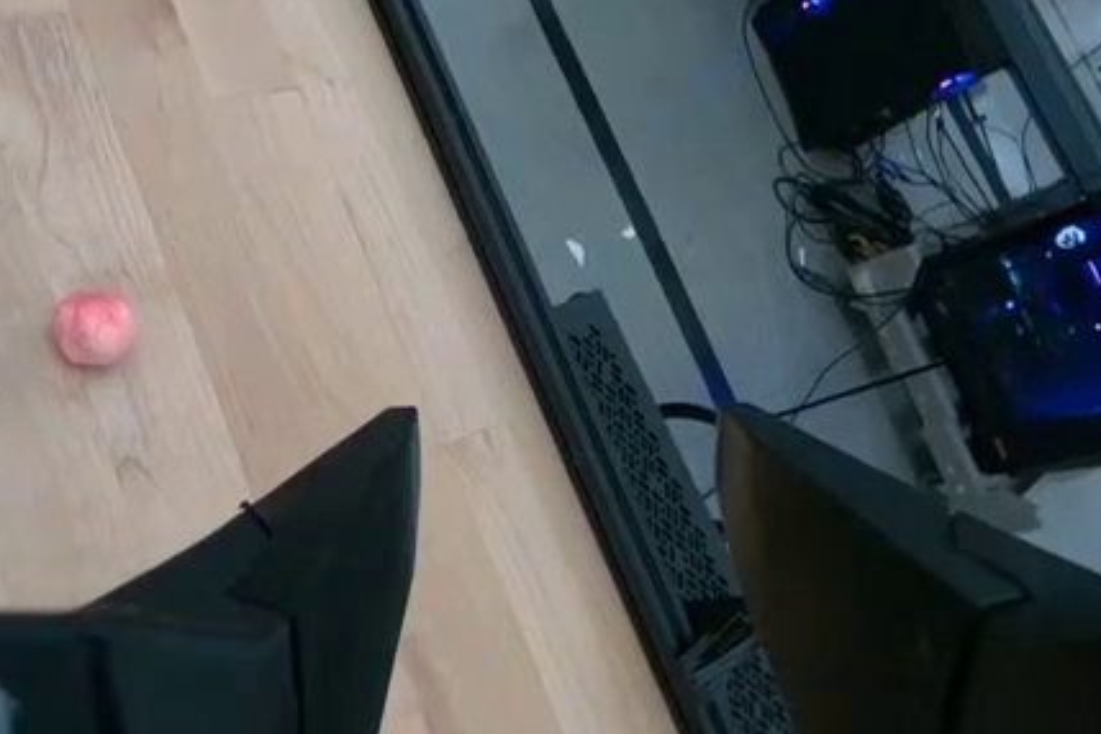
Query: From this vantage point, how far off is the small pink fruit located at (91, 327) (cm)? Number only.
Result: 31.0
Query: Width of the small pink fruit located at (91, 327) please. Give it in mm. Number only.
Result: 30
